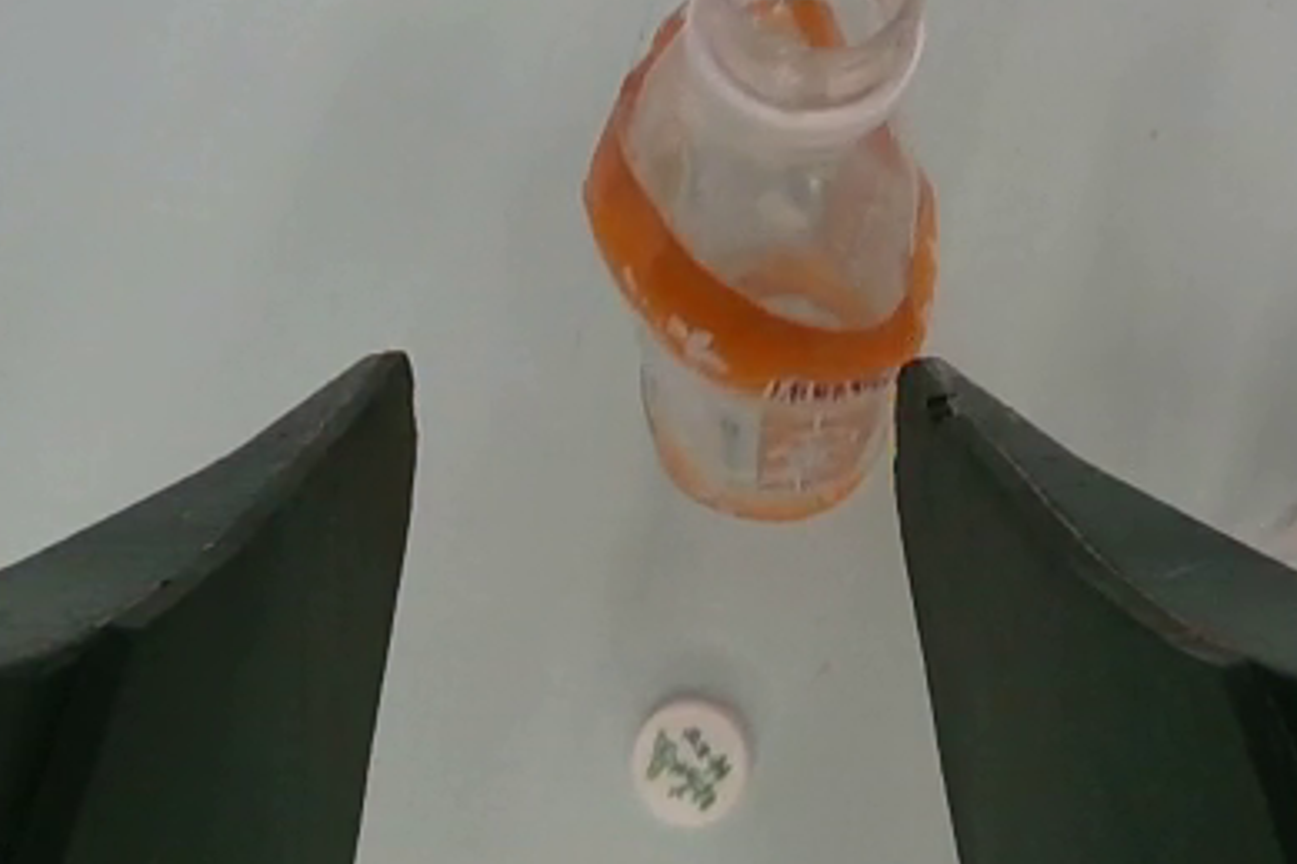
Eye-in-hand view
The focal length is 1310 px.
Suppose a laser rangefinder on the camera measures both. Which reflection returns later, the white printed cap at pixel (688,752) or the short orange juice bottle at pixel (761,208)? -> the white printed cap
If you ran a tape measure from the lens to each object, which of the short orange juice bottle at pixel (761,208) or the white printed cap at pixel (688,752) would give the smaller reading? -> the short orange juice bottle
